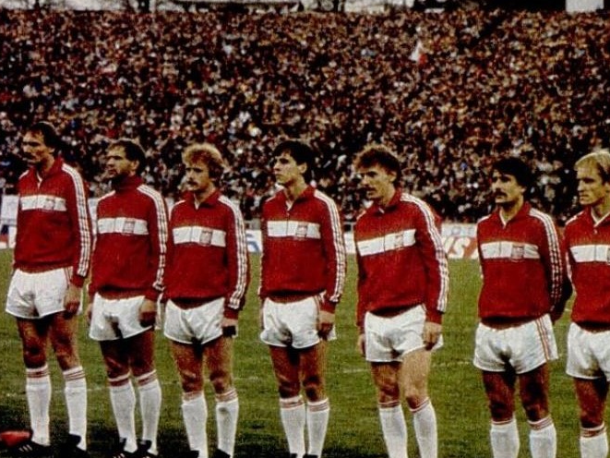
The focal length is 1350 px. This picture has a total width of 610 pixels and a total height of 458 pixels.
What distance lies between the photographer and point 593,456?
721 centimetres

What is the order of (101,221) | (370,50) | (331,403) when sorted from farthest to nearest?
(370,50) > (331,403) > (101,221)

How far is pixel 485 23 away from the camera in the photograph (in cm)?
4113

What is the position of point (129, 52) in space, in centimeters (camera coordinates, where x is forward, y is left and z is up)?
(4119, 528, 533)

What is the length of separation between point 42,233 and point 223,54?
106 feet

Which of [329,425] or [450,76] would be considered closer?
[329,425]

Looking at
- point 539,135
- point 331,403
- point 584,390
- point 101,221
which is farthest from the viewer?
point 539,135

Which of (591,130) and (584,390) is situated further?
(591,130)

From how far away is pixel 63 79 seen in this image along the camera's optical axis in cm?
3988

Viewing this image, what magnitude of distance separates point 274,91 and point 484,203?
9784mm

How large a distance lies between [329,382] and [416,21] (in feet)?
101

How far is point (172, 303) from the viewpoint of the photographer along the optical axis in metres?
8.64

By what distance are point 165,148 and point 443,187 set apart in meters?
8.23

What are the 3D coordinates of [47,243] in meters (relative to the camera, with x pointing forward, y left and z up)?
(9.06, 1.70, -0.10)

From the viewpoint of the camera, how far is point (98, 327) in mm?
8768

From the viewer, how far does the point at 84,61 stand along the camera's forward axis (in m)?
40.8

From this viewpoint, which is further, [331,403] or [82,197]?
[331,403]

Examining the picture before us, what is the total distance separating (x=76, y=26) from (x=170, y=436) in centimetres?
3452

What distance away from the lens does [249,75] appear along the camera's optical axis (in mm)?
40034

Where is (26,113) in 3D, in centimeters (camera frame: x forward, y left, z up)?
(3885, 788, 328)

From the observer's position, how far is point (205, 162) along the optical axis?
8525 millimetres

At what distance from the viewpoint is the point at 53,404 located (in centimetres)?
1140

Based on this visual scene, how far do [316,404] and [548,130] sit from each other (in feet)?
88.1
